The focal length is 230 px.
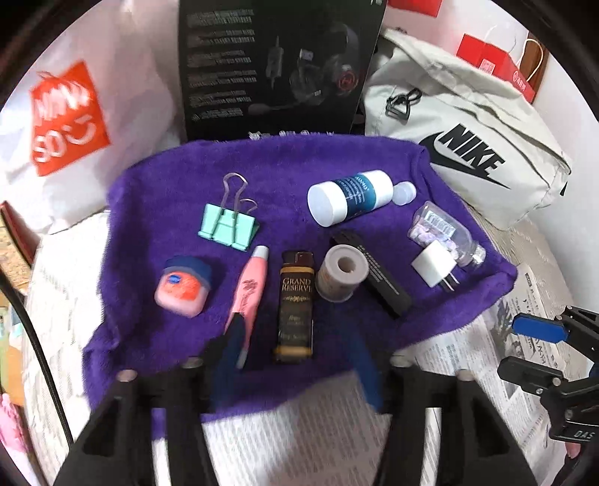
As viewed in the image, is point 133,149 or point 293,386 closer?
point 293,386

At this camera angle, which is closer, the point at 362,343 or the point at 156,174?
the point at 362,343

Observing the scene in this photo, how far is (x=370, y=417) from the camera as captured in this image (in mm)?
120

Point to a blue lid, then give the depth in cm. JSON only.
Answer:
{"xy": [189, 266], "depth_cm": 13.8}

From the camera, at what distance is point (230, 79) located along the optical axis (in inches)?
6.75

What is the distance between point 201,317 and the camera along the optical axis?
0.14 m

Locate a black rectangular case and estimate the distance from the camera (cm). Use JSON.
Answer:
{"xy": [378, 279], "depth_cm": 16.0}

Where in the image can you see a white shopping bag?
(71, 112)

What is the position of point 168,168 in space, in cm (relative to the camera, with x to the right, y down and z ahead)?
(-12.0, -8.6, 17.9)

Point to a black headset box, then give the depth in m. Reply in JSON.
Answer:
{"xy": [277, 64], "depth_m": 0.169}

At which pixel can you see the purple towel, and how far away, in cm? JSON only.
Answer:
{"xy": [180, 194], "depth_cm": 18.5}

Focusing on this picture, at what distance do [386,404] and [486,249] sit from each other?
209 millimetres

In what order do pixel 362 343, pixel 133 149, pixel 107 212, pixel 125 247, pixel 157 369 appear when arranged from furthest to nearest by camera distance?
pixel 107 212, pixel 133 149, pixel 125 247, pixel 157 369, pixel 362 343

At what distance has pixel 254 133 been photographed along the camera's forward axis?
237 mm

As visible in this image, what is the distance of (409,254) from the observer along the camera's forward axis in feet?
0.62

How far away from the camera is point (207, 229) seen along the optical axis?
16.9 centimetres

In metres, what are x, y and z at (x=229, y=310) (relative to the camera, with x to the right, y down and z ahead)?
(-0.044, 0.034, 0.146)

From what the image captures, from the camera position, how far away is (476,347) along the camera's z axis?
0.491ft

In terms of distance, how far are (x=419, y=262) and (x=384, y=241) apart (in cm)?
3.8

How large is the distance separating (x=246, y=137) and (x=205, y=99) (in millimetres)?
70

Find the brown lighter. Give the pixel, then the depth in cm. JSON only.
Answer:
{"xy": [296, 299], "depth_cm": 14.5}

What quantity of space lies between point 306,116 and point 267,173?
0.10 meters

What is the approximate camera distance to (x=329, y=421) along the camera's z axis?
117 millimetres
